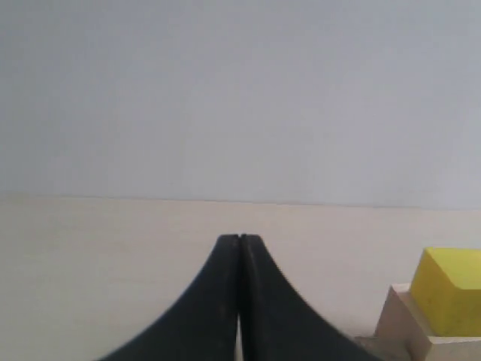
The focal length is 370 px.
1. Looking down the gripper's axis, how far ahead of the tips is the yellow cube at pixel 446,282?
About 7.5 inches
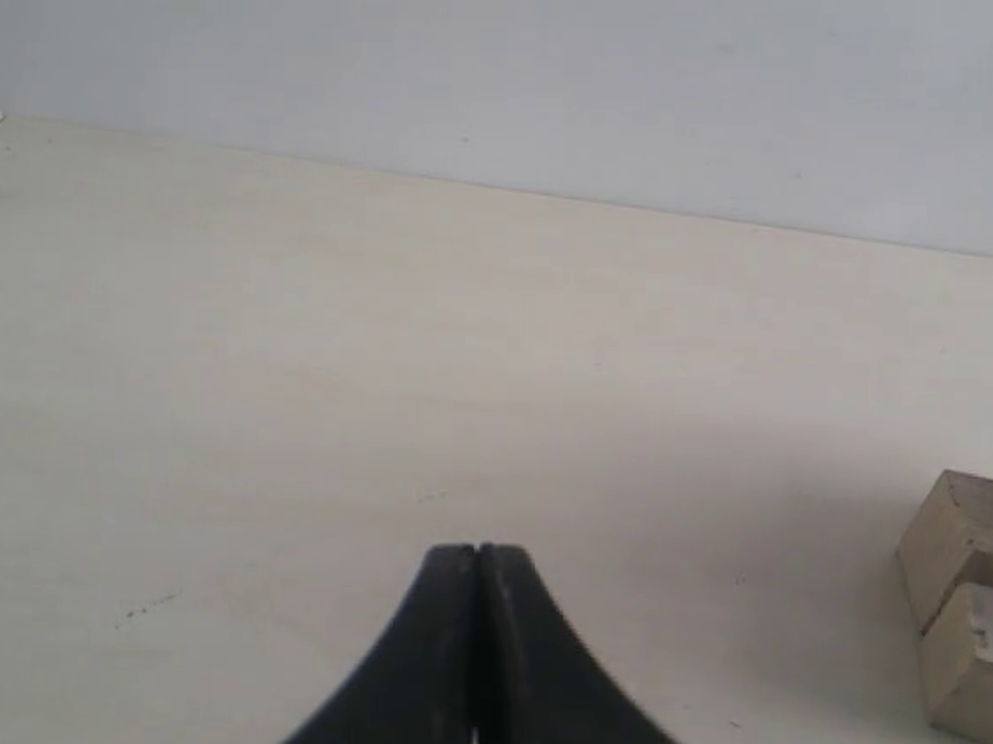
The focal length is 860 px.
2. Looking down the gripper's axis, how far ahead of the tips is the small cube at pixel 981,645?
About 5.8 inches
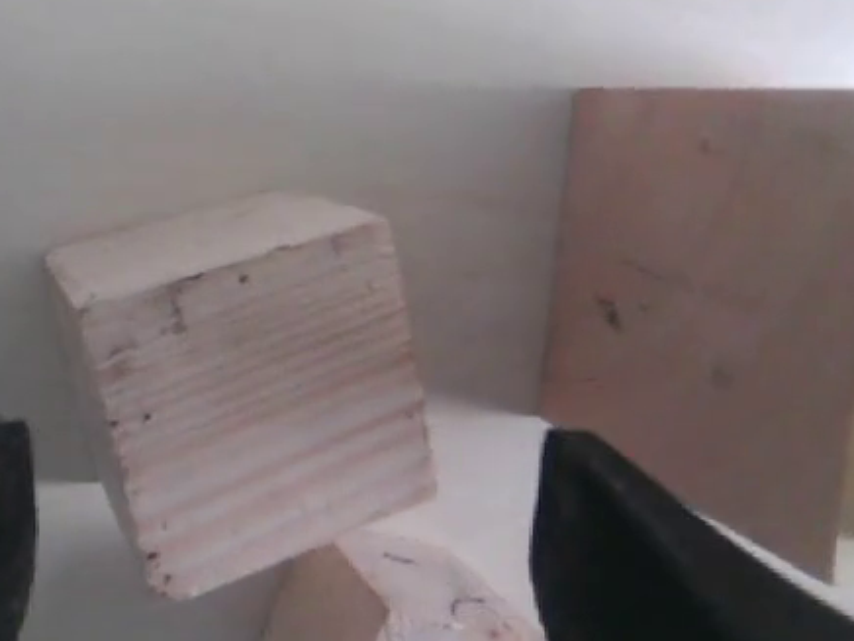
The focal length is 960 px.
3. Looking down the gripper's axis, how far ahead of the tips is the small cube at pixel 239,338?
About 1.2 inches
